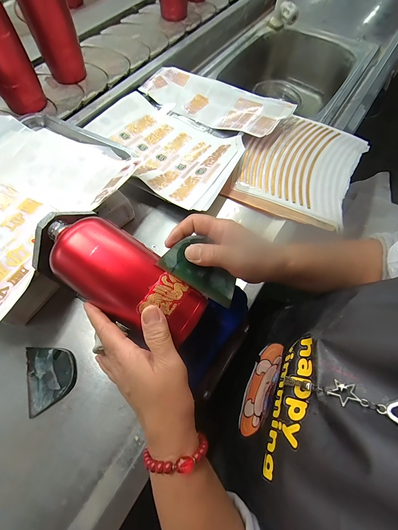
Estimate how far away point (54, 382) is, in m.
0.304
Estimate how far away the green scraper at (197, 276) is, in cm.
25.4
